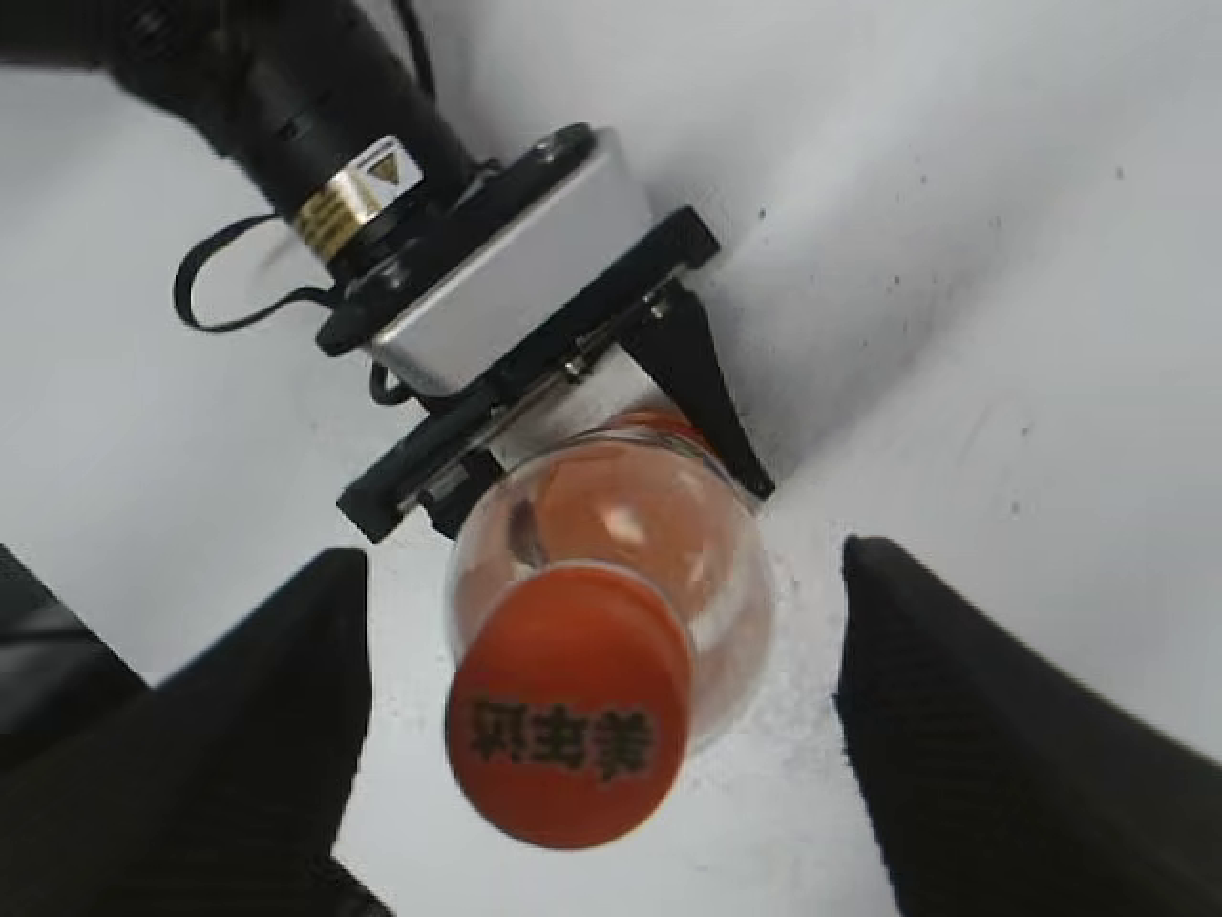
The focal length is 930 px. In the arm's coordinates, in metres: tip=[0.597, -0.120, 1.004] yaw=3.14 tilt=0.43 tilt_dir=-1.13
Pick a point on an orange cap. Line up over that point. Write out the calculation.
Orange cap: pixel (568, 713)
Going straight down, the gripper lands at: (606, 620)
Offset right in the image ≈ -0.001 m
Offset up in the image ≈ -0.005 m
Image right, in the arm's axes = (cos(yaw), sin(yaw)) = (cos(3.14), sin(3.14)) = (-1.000, 0.002)
Image up, in the arm's axes = (-sin(yaw), cos(yaw)) = (-0.002, -1.000)
Move = offset right × image right + offset up × image up = -0.001 × (-1.000, 0.002) + (-0.005) × (-0.002, -1.000) = (0.001, 0.005) m
Target = tip + move = (0.597, -0.120) + (0.001, 0.005) = (0.598, -0.115) m
Length of the move = √(0.001² + 0.005²) = 0.005 m
Lined up to begin with (within 0.02 m)? 0.005 < 0.02, so yes
